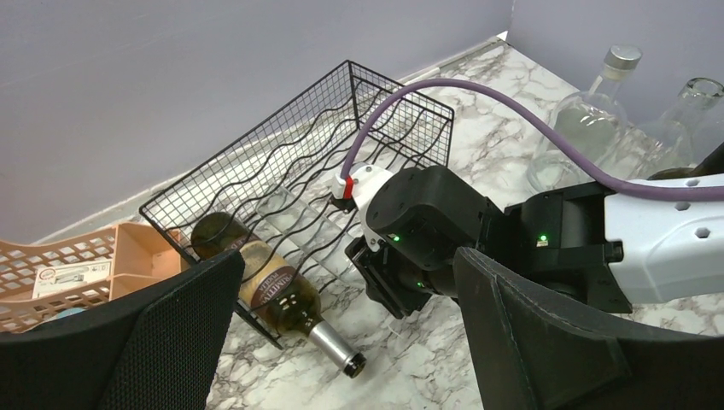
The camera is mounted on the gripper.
Where's the bottle at (x=277, y=288) relative to the claw, left or right?
left
Give the along-axis distance from the fingertip plane to the bottle at (x=277, y=288). Answer in m.
0.129
